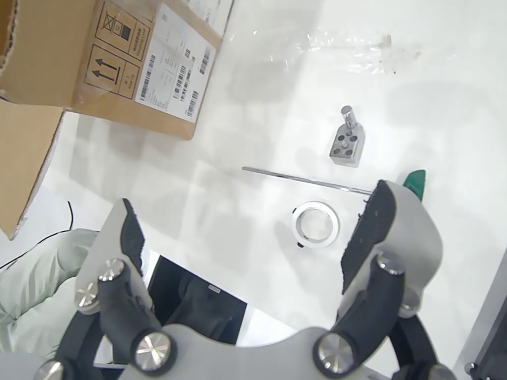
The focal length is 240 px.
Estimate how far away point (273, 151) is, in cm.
28.3
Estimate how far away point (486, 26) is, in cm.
19.2
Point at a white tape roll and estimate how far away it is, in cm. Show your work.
Pixel: (301, 212)
Opposite edges: (291, 224), (339, 224)
Size in the image = 339 - 291 = 48 px
True size: about 5.1 cm
Depth = focal length * true size / size in the image = 240 * 5.1 / 48 = 25.5 cm
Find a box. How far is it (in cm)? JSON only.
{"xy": [79, 21], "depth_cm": 17.0}
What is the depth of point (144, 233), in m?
0.375
